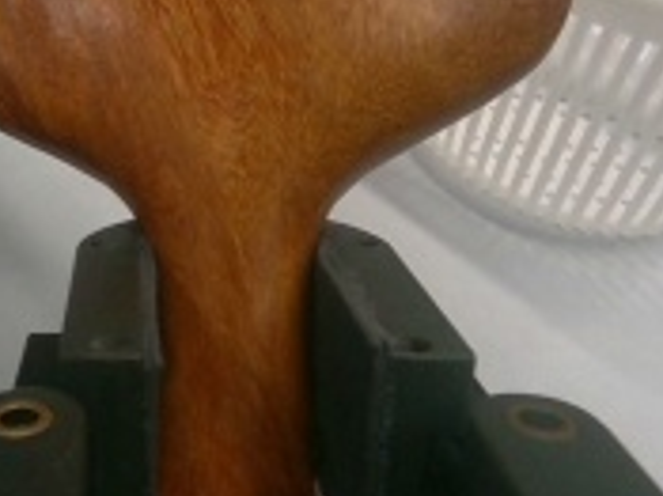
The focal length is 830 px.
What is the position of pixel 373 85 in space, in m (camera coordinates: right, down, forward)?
(0.004, -0.016, 0.086)

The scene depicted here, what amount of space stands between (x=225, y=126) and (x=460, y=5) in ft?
0.086

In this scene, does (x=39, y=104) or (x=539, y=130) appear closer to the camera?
(x=39, y=104)

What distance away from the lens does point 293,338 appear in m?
0.088

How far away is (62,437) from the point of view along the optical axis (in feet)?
0.209

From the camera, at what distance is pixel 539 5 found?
9.2 cm

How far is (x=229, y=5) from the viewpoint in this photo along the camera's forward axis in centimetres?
8.2

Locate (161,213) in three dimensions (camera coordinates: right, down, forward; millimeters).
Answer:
(-18, -4, 84)

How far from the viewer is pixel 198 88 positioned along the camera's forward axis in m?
0.082

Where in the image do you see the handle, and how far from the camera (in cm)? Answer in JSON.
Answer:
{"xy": [232, 422], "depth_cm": 8.4}

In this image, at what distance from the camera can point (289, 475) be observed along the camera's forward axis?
8.5 centimetres

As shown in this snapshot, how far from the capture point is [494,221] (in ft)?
0.986

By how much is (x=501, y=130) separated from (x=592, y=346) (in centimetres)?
7.2

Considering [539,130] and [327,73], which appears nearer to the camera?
[327,73]

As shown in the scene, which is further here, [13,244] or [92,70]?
[13,244]

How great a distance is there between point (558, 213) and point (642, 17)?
7.7 cm

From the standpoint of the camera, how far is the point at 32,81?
8.0 cm

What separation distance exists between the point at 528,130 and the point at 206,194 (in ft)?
0.665
